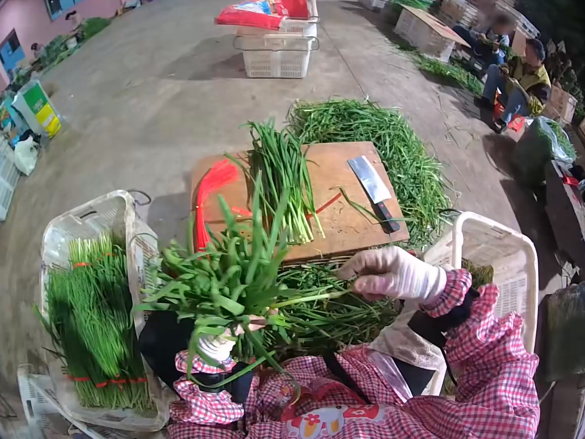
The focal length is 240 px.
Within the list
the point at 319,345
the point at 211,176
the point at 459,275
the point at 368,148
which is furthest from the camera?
the point at 368,148

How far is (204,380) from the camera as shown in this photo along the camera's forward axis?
0.30 m

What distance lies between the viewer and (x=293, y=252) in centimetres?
62.0

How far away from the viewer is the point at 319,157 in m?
0.75

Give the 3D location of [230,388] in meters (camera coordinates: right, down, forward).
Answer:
(-0.100, 0.266, 0.307)

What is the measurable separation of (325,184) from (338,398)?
22.11 inches

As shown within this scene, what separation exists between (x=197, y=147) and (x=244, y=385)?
3.641 ft

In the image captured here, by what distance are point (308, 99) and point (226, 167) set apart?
887mm

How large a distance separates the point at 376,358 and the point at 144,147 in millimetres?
1348

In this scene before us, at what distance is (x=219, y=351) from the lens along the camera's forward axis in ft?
0.99

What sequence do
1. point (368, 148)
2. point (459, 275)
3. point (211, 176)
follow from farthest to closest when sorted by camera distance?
1. point (368, 148)
2. point (211, 176)
3. point (459, 275)

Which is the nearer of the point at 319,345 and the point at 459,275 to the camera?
the point at 459,275

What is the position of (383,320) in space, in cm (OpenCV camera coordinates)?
(26.2, 29.2, 62.3)

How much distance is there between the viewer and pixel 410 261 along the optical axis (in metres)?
0.28

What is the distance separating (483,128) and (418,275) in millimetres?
1935

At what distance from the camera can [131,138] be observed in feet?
3.37

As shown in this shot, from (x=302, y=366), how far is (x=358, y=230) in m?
0.39

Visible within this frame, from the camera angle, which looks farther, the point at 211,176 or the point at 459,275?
the point at 211,176

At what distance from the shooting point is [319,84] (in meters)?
1.42

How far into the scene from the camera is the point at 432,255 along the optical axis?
74.6cm

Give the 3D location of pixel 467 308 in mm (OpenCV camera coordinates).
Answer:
(236, 120, 248)

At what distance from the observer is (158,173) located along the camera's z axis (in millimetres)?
1040
